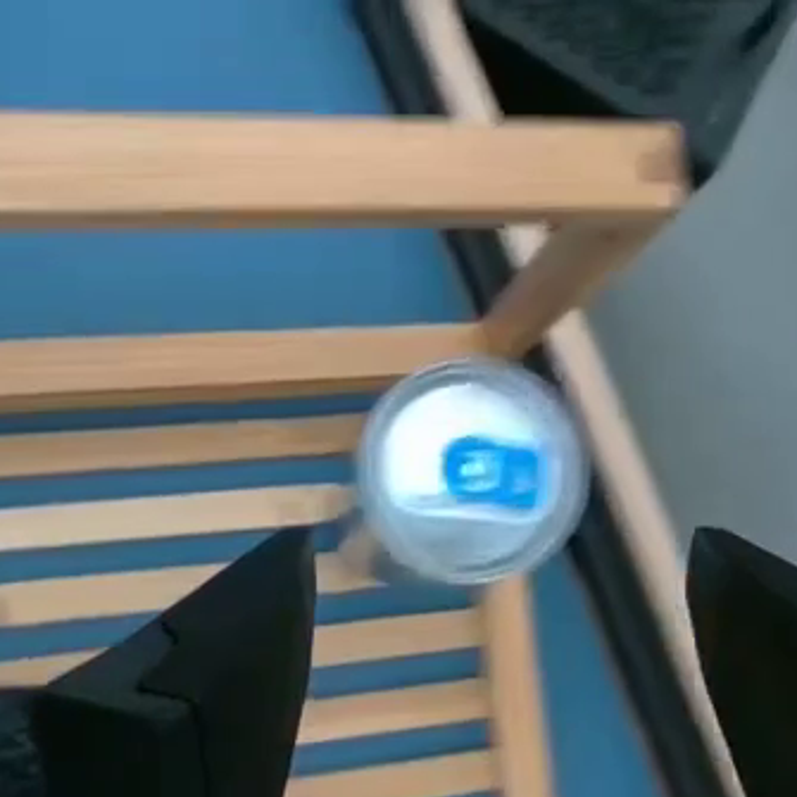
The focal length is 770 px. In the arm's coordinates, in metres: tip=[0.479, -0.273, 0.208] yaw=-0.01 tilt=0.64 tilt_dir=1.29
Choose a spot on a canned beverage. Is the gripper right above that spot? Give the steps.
Canned beverage: at (472, 455)
Where the gripper would land: (369, 608)
Offset right in the picture ≈ 0.007 m
Offset up in the picture ≈ 0.028 m
Picture right, in the arm's axes = (cos(yaw), sin(yaw)) = (cos(-0.01), sin(-0.01)) = (1.000, -0.010)
Picture up, in the arm's axes = (-sin(yaw), cos(yaw)) = (0.010, 1.000)
Move = offset right * picture right + offset up * picture up = 0.007 * (1.000, -0.010) + 0.028 * (0.010, 1.000) = (0.007, 0.028) m
Target = tip + move = (0.479, -0.273) + (0.007, 0.028) = (0.486, -0.245) m
Length of the move = sqrt(0.007^2 + 0.028^2) = 0.029 m
Lined up (within 0.02 m)? 0.029 >= 0.02, so no
